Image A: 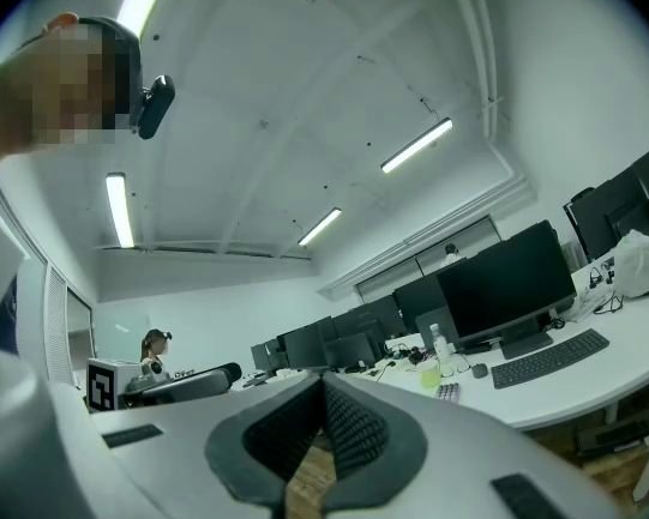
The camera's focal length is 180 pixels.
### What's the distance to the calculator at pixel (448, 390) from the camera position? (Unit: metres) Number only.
0.46

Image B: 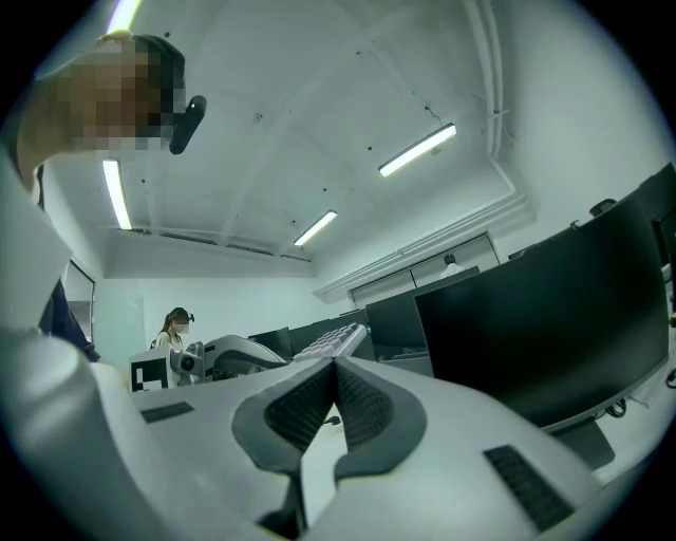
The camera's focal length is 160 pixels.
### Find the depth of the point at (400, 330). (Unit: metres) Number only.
0.69

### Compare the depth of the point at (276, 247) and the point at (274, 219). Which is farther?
point at (276, 247)

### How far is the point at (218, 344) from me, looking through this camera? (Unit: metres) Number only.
0.16

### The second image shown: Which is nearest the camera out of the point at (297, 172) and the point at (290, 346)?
point at (290, 346)

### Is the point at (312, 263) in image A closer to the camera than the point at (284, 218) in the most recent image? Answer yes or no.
no

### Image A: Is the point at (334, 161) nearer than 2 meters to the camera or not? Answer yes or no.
no

